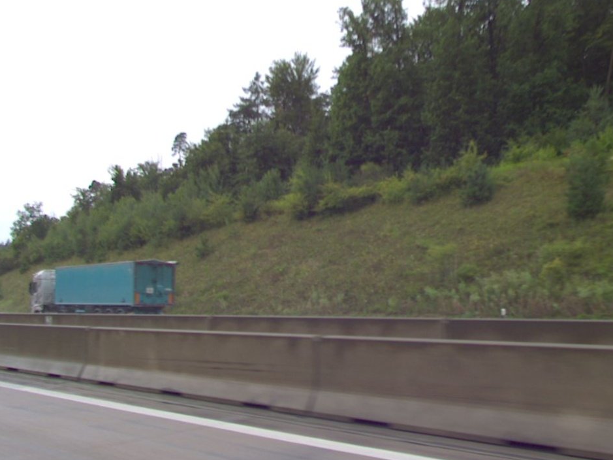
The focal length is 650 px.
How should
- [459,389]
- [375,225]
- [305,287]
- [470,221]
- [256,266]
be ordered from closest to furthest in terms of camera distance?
[459,389] → [470,221] → [305,287] → [375,225] → [256,266]

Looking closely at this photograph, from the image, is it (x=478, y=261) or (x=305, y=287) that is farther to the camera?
(x=305, y=287)

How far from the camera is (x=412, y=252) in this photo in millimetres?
40191

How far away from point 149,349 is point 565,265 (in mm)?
25476

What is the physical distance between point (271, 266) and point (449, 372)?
139 feet

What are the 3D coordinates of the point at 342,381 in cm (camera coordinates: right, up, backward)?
(45, -185, -808)

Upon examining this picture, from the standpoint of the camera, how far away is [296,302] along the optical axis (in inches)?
1633

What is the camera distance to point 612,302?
27.8 metres

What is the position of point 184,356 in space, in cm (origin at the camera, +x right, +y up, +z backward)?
(-197, -198, -1037)

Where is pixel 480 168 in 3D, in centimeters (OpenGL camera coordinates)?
(1121, 376, -4238)

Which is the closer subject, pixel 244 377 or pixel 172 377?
pixel 244 377

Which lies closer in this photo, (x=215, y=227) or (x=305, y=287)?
(x=305, y=287)

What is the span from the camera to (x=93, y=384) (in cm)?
1190

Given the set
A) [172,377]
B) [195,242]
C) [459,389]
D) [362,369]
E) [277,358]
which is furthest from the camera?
[195,242]

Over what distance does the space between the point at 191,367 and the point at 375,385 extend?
3.61m

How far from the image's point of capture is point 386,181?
48780mm

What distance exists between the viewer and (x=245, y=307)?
45.2 metres

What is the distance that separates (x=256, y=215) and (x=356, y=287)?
2329cm

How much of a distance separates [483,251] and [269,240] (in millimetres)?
21937

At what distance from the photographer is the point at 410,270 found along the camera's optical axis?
38.1m

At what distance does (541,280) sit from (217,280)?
2731 cm

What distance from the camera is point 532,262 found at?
110 feet

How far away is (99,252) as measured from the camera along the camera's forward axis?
262 feet
